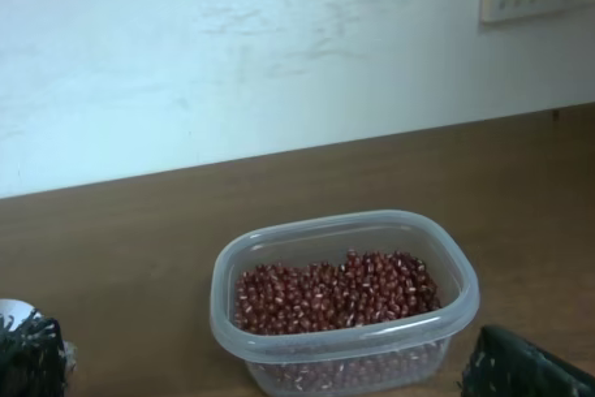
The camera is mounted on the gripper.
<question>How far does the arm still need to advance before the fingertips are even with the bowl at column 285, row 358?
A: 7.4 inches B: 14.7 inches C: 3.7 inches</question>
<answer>C</answer>
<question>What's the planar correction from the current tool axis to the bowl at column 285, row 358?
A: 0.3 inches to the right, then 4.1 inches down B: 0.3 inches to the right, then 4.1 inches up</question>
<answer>A</answer>
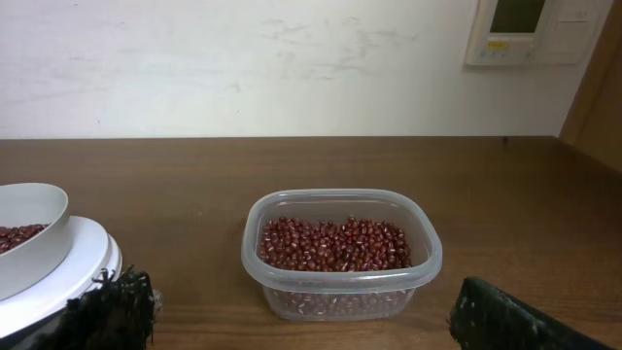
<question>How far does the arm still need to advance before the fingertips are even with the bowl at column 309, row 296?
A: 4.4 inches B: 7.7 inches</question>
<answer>A</answer>
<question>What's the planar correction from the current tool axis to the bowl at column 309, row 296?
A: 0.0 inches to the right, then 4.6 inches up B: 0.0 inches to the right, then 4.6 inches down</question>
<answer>B</answer>
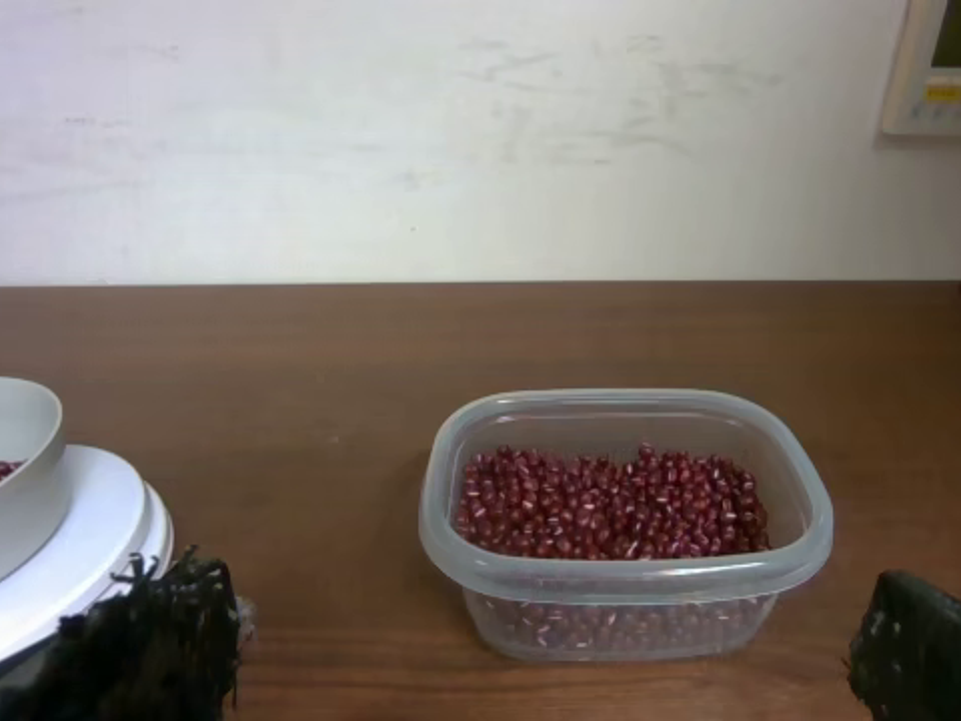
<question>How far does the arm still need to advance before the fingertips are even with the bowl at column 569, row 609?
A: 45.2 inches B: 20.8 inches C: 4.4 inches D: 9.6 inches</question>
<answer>C</answer>
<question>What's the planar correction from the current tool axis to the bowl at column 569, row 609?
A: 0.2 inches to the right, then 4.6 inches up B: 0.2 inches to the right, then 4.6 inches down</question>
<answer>B</answer>
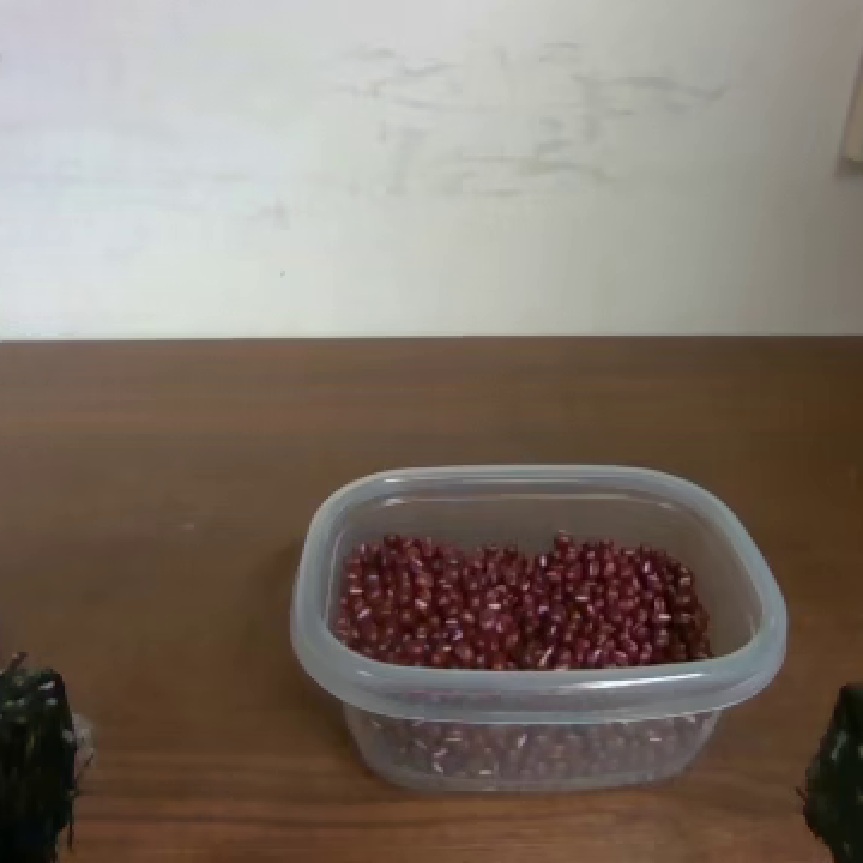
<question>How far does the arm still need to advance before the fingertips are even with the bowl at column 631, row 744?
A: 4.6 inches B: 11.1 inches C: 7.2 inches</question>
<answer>A</answer>
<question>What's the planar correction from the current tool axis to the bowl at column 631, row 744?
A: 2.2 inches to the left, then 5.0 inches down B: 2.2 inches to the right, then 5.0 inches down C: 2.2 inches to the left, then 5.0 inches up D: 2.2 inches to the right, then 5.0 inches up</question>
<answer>B</answer>
